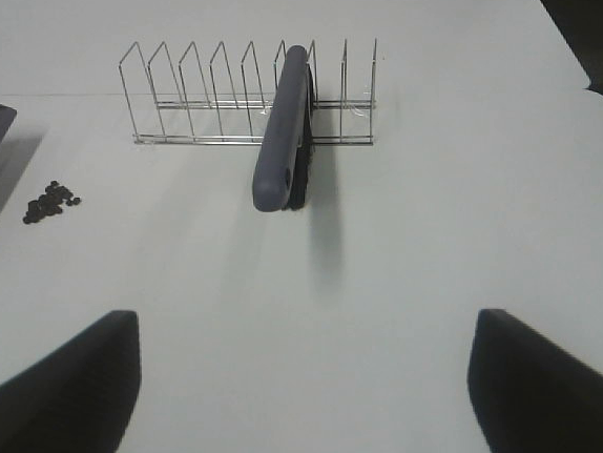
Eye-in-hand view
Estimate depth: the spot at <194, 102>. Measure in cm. Depth: 71.6 centimetres.
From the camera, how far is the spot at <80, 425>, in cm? That's 9.2 centimetres.
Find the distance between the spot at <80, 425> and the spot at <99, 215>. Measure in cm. Around 51.3 centimetres.
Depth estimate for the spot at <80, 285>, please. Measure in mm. Somewhere near 505 millimetres.
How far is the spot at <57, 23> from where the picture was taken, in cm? 91.0 centimetres.
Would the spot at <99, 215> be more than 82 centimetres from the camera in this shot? No.
